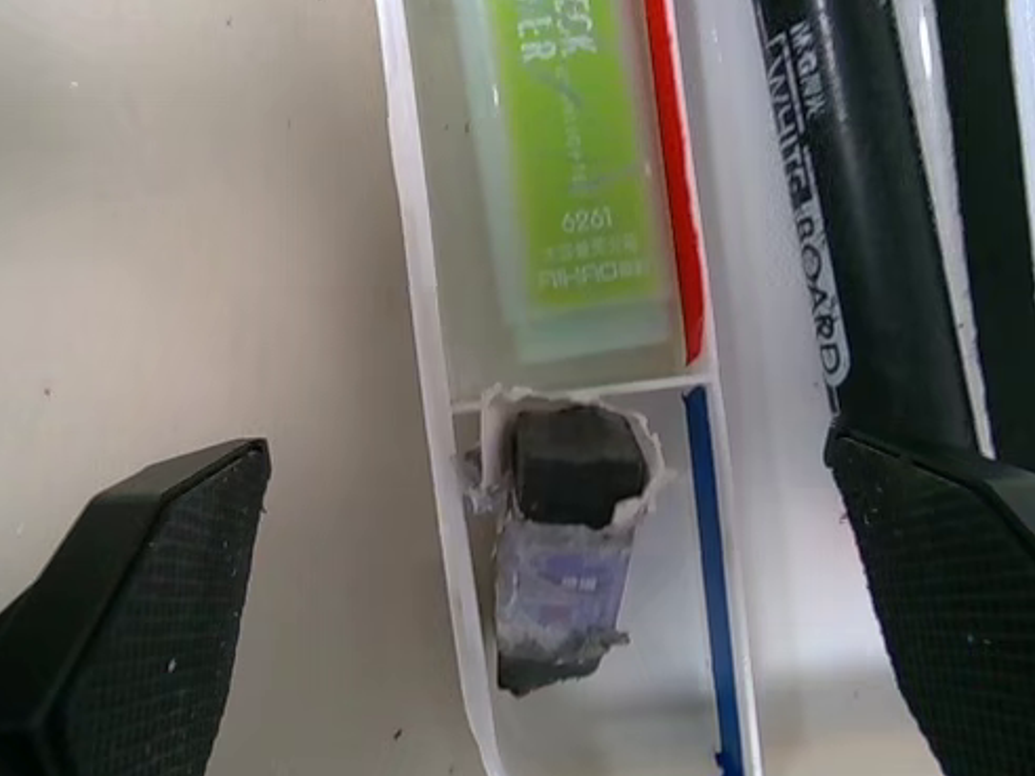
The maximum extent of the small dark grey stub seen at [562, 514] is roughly 4 cm.
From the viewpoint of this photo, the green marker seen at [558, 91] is 11 cm away.
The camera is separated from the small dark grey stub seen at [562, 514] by 10 cm.
